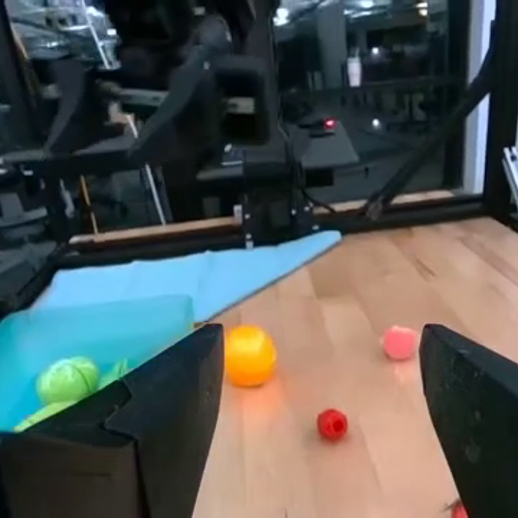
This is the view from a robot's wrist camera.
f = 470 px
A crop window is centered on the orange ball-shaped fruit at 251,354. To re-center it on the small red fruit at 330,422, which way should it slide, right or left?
right
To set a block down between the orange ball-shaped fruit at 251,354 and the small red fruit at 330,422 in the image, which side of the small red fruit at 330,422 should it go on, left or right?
left
